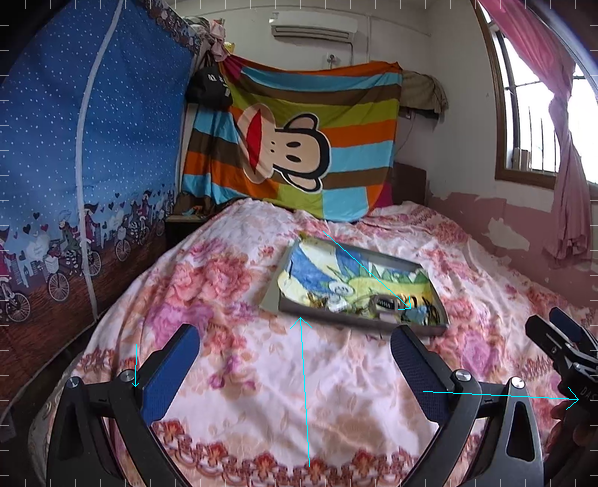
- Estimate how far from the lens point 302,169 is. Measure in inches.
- 57.2 in
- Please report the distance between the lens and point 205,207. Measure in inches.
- 48.9 in
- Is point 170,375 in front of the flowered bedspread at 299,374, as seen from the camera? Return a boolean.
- True
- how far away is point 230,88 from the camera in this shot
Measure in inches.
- 47.6 in
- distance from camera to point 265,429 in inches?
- 7.5 in
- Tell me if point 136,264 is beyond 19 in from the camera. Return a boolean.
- True
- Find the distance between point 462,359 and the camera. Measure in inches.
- 11.5 in
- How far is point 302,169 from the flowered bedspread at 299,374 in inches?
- 55.3 in
